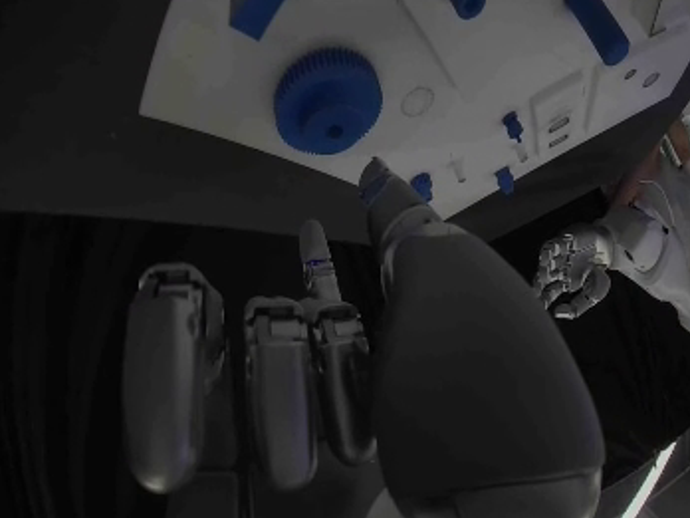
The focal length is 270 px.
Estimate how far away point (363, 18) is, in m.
0.105
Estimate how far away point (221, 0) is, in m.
0.072
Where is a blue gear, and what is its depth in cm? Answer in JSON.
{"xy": [330, 98], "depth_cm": 12.1}
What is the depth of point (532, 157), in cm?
30.5
